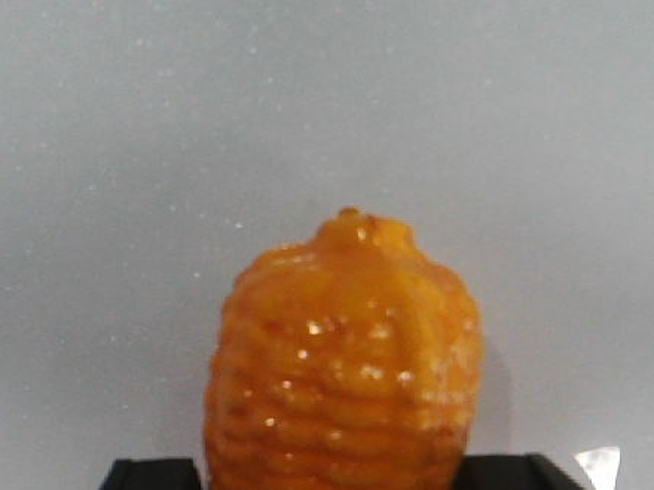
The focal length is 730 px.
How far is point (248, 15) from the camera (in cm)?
14.5
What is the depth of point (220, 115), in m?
0.148
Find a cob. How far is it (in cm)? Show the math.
Position in the image: (339, 377)
Opposite edges: (204, 437), (456, 469)
Apparent span = sqrt((456 - 204)**2 + (469 - 437)**2) = 254 px
Real span ~ 3.7 cm
Distance from the camera = focal length * real span / apparent span = 730 * 3.7 / 254 = 10.6 cm
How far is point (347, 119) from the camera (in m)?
0.145
